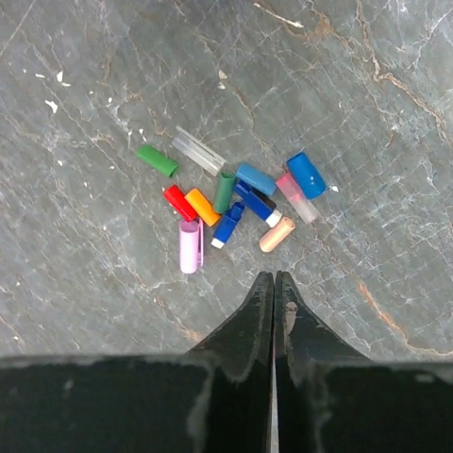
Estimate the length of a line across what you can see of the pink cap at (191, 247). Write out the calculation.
Physical span ≈ 4.2 cm
Edge pixels: (191, 221), (191, 273)
Span in the image = 273 − 221 = 52 px
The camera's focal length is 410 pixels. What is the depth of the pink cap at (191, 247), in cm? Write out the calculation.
Distance = focal length × physical span / span in the image = 410 × 4.2 / 52 = 33.1 cm
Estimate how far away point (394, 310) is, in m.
0.327
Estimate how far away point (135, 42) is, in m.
0.281
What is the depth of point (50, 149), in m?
0.333
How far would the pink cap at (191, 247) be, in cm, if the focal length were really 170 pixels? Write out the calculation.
Distance = focal length × physical span / span in the image = 170 × 4.2 / 52 = 13.7 cm
